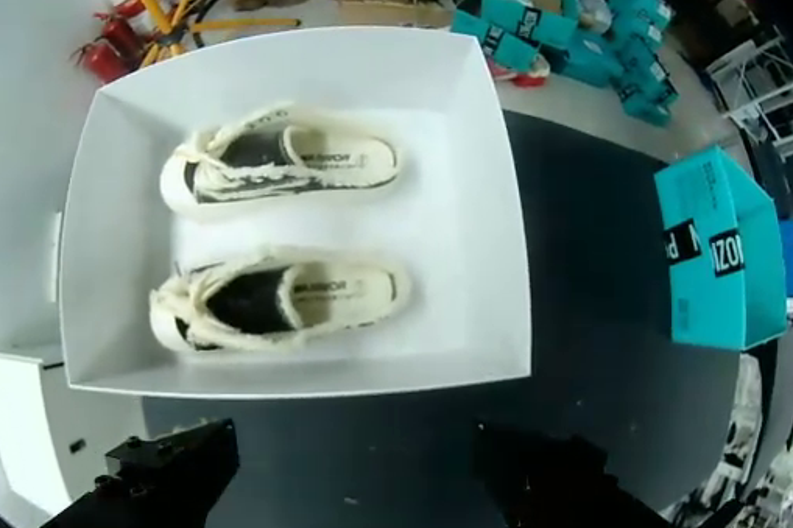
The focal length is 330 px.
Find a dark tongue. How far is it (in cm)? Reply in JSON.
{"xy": [245, 302], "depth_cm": 27.3}
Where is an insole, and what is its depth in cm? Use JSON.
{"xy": [352, 295], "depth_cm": 31.3}
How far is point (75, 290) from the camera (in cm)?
21.7
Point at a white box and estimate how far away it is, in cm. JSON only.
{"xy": [446, 220], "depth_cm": 33.8}
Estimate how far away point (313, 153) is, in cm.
31.1
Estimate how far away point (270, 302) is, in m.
0.269
